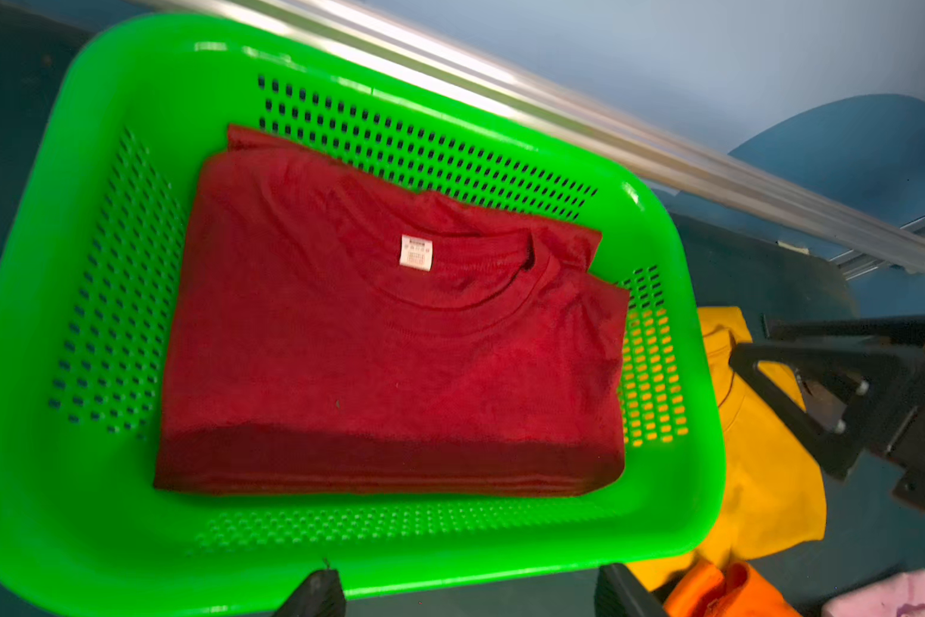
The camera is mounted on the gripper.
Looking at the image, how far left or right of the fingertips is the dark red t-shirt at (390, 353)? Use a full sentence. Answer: Measured sideways from the fingers, the position of the dark red t-shirt at (390, 353) is 5.4 centimeters to the left.
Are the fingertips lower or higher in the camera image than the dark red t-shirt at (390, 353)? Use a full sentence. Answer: The fingertips are lower in the camera image.
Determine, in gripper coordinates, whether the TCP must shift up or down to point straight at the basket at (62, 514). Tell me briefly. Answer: You'd move down.
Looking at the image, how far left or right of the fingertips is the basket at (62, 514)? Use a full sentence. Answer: Measured sideways from the fingers, the position of the basket at (62, 514) is 14.6 centimeters to the left.
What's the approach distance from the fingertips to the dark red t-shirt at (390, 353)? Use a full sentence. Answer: Looking down the gripper's axis, the fingertips are behind the dark red t-shirt at (390, 353) by 16.2 centimeters.
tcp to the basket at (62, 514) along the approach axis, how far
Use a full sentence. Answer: The approach depth from the fingertips to the basket at (62, 514) is about 3.6 centimeters.
